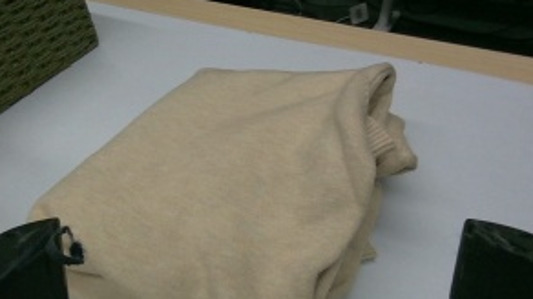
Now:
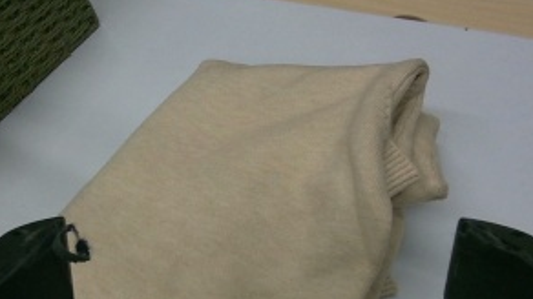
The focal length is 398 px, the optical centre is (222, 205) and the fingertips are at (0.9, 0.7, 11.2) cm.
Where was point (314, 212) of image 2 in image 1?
[306, 171]
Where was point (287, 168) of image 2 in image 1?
[281, 140]
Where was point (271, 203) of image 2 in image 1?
[267, 166]
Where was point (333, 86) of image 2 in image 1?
[317, 84]
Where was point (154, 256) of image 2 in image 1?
[159, 207]
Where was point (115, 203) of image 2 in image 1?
[121, 166]
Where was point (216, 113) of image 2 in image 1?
[214, 103]
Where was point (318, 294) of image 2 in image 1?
[312, 237]
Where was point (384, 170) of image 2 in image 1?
[366, 136]
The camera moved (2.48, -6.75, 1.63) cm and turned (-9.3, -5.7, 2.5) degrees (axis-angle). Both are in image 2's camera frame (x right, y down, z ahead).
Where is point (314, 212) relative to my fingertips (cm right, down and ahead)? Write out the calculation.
In image 1: (306, 171)
Lens distortion: small
With the camera's turn undone = (306, 171) rotated by (9.3, 5.7, -2.5) degrees = (348, 98)
Disparity in y = 98 - 212 = -114 px
Pixels from centre = 98 - 205 = -107 px
Depth = (focal length × move down - pixels from centre × move ahead) / disparity = (398 × (-6.75) - (-107) × 1.63) / (-114) = (-2686.5 - (-174.41)) / (-114) = -2512.09 / (-114) = 22.0 cm
Right of the camera = (x - centre x) × depth / focal length = (314 - 222) × 22.0 / 398 = 5.1 cm
Down from the camera = (y - centre y) × depth / focal length = (212 - 205) × 22.0 / 398 = 0.4 cm
From the fingertips = (right, down, depth) - fingertips = (5.1, 0.4, 22.0) - (0.9, 0.7, 11.2) = (4.2, -0.3, 10.8) cm
If I closed now, would that point be between the fingertips? no
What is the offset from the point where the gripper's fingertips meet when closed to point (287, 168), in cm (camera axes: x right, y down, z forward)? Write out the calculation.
In image 1: (281, 140)
Lens distortion: small
With the camera's turn undone = (281, 140) rotated by (9.3, 5.7, -2.5) degrees = (321, 66)
Disparity in y = 66 - 168 = -102 px
Pixels from centre = 66 - 205 = -139 px
Depth = (focal length × move down - pixels from centre × move ahead) / disparity = (398 × (-6.75) - (-139) × 1.63) / (-102) = (-2686.5 - (-226.57)) / (-102) = -2459.93 / (-102) = 24.1 cm
Right of the camera = (x - centre x) × depth / focal length = (287 - 222) × 24.1 / 398 = 3.9 cm
Down from the camera = (y - centre y) × depth / focal length = (168 - 205) × 24.1 / 398 = -2.2 cm
From the fingertips = (right, down, depth) - fingertips = (3.9, -2.2, 24.1) - (0.9, 0.7, 11.2) = (3.0, -2.9, 12.9) cm
If I closed now, would that point be between the fingertips? no
